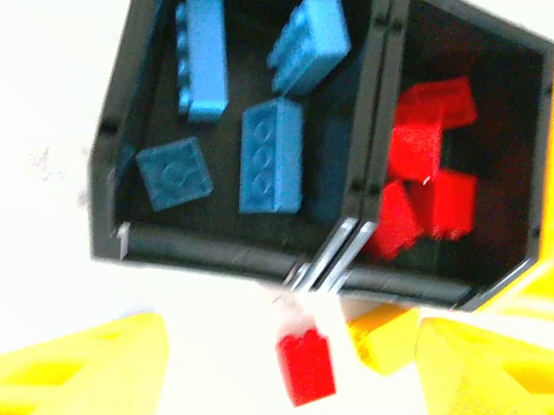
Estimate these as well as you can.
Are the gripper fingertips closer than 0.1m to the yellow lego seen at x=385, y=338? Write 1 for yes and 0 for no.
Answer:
0
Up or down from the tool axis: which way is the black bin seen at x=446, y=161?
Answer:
down
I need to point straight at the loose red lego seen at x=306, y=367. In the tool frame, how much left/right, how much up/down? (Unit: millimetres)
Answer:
9 to the right; 127 down
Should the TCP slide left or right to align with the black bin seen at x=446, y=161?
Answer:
right
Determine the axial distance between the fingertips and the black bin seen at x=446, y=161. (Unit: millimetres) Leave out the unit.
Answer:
214
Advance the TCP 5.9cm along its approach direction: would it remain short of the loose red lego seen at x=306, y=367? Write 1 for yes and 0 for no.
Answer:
1
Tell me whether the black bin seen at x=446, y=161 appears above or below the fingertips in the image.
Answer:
above
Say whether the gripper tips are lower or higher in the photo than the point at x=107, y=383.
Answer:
higher
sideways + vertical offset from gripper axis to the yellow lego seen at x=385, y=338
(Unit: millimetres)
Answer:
59 to the right; 112 down
